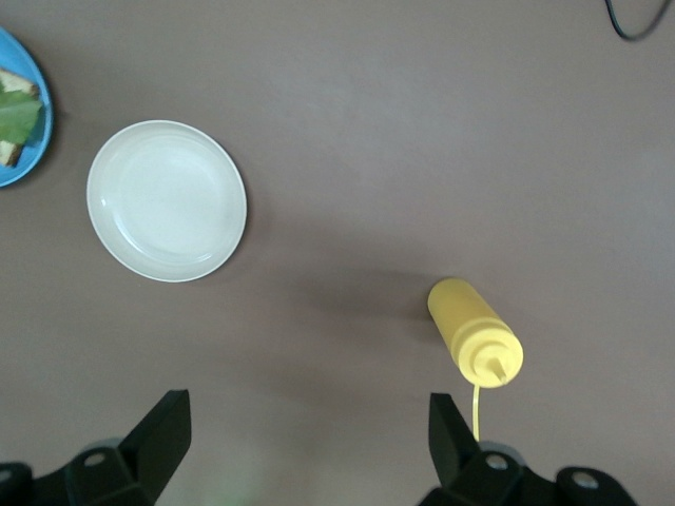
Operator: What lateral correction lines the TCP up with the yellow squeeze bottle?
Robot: Right by 146 mm.
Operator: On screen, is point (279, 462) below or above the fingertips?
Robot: Below.
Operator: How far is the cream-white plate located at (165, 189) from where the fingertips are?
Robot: Roughly 434 mm.
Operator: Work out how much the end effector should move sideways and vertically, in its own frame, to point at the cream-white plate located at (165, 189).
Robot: Left by 208 mm, up by 101 mm.
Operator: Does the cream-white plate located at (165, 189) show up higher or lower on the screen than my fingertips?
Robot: Higher.
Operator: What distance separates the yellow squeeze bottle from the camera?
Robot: Roughly 377 mm.
